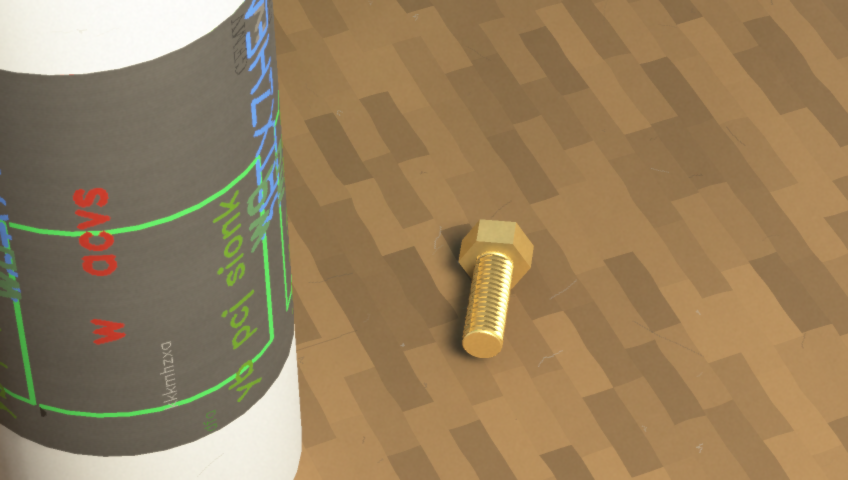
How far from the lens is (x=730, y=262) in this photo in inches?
27.64

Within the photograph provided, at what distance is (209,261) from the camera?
0.576 metres

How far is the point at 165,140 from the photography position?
547 millimetres

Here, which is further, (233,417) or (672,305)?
(672,305)

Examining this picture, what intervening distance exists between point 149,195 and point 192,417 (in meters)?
0.068

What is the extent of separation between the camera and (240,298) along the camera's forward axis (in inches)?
23.27

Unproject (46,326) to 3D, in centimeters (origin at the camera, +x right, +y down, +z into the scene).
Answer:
(-7.8, 1.8, 58.0)

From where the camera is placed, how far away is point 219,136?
1.825 ft

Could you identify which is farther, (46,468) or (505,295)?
(505,295)

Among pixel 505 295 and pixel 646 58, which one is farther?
pixel 646 58

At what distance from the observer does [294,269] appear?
703 mm

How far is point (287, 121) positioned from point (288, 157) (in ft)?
0.046

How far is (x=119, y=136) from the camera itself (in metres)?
0.542

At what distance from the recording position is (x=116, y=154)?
0.545 meters

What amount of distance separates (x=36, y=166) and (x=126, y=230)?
0.024 m

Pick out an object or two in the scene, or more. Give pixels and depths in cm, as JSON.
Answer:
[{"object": "bolt", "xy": [492, 281], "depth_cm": 68.2}]

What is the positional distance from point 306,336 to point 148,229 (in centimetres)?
13.0

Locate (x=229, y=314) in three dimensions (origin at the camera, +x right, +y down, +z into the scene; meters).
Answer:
(-0.041, 0.016, 0.591)
